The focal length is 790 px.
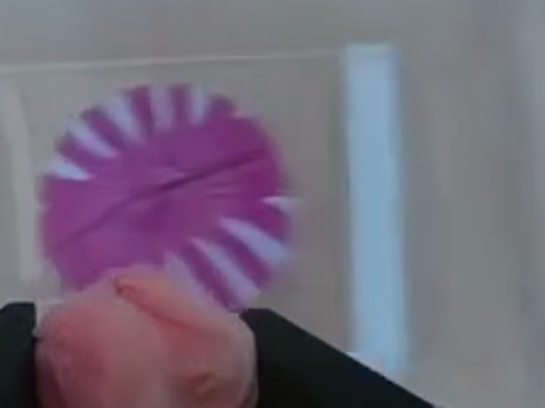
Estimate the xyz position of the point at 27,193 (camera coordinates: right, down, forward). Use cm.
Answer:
(-6.2, -0.3, 19.3)

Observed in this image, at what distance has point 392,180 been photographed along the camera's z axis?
203 mm

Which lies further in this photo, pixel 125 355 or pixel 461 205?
pixel 461 205

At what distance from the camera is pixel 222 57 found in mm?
201

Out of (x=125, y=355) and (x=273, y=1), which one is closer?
(x=125, y=355)

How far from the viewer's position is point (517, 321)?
0.204m

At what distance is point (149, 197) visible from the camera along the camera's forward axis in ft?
0.489

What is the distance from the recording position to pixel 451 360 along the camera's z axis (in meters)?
0.201

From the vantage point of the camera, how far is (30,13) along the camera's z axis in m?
0.197

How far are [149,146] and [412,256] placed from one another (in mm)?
80

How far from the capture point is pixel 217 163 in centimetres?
15.2

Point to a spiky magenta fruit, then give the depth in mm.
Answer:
(164, 193), 150 mm

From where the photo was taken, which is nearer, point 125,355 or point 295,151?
point 125,355

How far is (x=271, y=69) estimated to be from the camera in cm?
20.2

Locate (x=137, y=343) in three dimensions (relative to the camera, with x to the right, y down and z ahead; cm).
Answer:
(-1.6, 1.6, 9.0)

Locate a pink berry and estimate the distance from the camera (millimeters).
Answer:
[144,384], 87 millimeters

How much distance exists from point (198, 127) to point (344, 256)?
2.50 inches

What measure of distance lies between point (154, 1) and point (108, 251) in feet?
0.263
